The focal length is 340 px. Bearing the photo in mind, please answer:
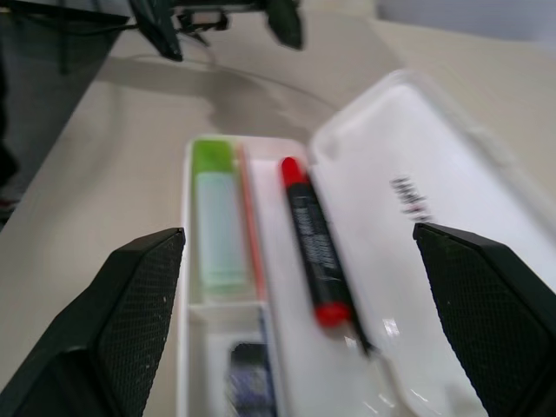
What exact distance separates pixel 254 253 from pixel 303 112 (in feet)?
0.66

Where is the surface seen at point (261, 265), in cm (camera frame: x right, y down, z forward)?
(-0.7, 3.4, 20.3)

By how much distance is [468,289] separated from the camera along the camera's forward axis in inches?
2.95

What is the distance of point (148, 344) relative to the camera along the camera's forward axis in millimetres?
72

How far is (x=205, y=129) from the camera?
0.31 metres

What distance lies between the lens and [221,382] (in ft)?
0.51

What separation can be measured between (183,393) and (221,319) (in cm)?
3.9

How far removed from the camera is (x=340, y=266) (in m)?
0.20

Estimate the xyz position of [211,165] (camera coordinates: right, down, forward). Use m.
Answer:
(-0.045, -0.031, 0.249)

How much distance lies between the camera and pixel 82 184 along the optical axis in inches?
9.57

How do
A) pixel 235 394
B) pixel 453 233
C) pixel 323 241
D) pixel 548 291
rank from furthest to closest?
1. pixel 323 241
2. pixel 235 394
3. pixel 453 233
4. pixel 548 291

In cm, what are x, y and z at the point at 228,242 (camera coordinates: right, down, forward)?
(-2.8, 2.1, 21.1)

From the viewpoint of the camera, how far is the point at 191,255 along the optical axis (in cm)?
19.9

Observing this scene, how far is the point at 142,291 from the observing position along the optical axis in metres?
0.07

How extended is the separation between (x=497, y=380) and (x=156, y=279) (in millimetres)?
74

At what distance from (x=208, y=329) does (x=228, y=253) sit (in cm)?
4.8

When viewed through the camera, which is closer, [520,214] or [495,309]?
[495,309]

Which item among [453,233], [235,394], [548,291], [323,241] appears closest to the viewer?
[548,291]

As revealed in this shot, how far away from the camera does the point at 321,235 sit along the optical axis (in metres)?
0.21

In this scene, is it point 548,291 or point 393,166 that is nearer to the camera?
point 548,291

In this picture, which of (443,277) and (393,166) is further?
(393,166)

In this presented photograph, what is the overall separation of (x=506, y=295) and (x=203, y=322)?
143 millimetres

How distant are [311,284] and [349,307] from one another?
24mm
